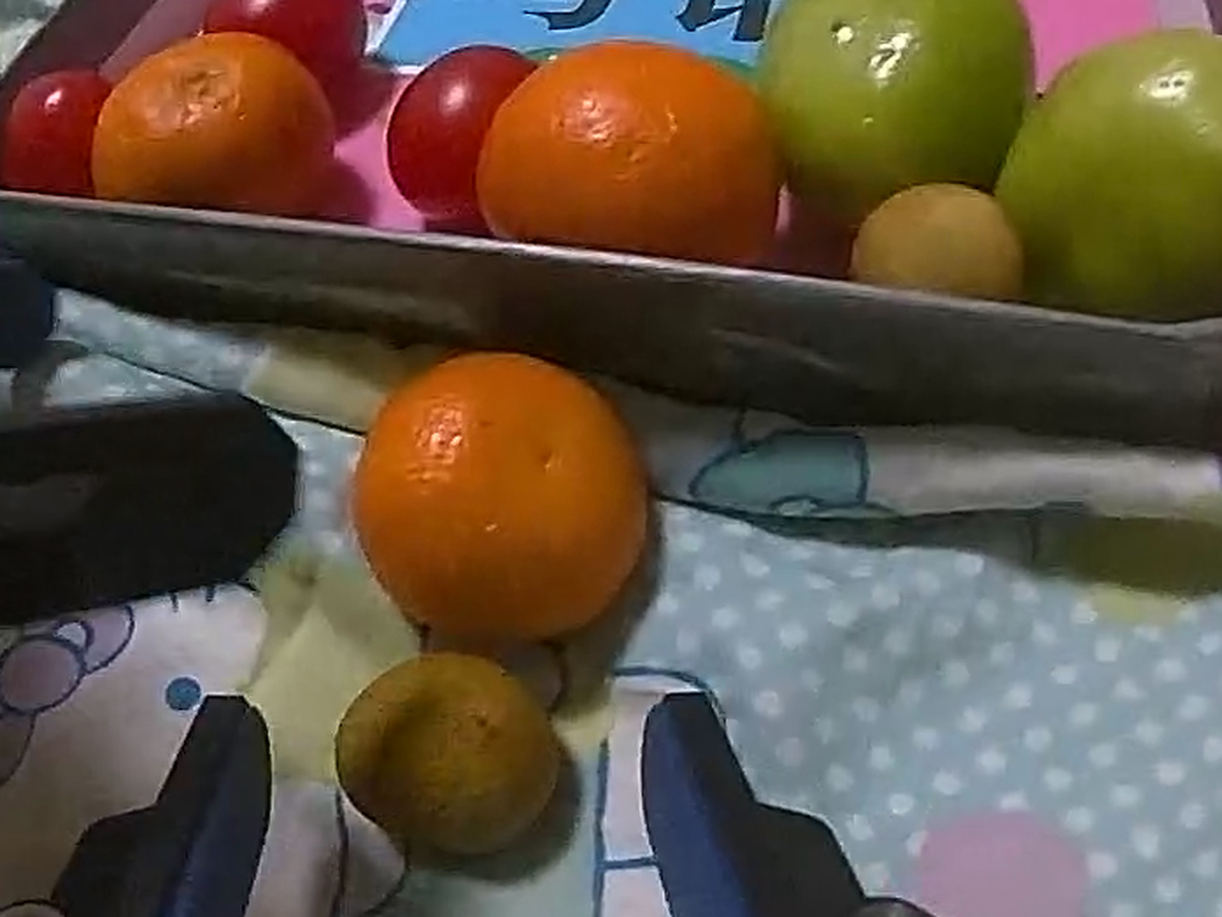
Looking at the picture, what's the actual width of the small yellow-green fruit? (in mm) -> 28
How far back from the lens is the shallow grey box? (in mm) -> 132
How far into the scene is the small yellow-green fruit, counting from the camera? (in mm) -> 126
